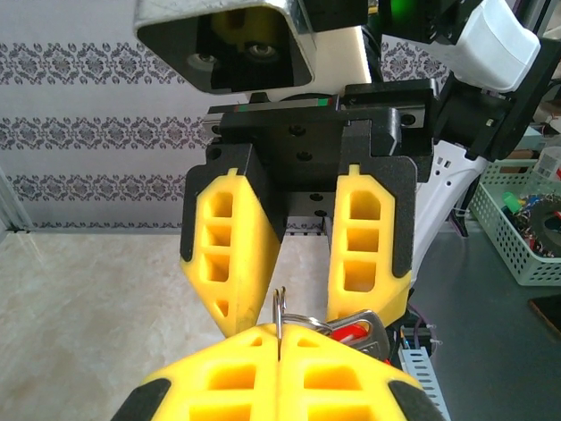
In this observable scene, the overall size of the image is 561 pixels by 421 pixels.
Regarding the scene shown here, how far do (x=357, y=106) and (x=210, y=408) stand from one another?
0.12 meters

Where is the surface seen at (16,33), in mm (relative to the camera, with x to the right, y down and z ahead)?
(-449, -301, 590)

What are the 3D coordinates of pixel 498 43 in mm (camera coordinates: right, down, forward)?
(183, -140, 296)

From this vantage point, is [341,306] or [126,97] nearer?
[341,306]

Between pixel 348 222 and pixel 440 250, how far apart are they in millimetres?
690

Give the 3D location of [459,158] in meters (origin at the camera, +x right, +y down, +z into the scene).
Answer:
(0.207, -0.060, 0.407)

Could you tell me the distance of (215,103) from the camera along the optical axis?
664mm

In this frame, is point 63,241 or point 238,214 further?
point 63,241

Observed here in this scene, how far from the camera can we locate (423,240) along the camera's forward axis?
43.3 centimetres

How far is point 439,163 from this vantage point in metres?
0.42

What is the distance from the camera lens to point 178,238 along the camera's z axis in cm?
76.1

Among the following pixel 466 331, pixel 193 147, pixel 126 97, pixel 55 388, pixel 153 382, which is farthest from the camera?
pixel 193 147

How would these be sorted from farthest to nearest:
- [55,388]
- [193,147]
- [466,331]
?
[193,147] → [466,331] → [55,388]

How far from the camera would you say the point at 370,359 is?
72mm

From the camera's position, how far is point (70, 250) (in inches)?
28.67

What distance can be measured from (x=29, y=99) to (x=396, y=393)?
81.8 cm

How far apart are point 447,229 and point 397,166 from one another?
0.74m

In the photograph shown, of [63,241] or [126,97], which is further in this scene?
[63,241]

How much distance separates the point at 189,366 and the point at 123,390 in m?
0.54

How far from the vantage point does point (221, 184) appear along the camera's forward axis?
5.31 inches

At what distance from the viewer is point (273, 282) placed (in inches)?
26.18

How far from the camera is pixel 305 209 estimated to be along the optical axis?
7.18 inches

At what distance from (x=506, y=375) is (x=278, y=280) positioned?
0.39 meters
